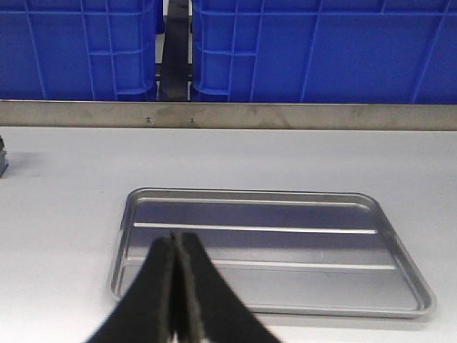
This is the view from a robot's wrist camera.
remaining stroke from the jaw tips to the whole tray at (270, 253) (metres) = 0.220
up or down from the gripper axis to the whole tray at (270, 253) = down
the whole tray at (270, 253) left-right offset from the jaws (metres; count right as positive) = 0.081
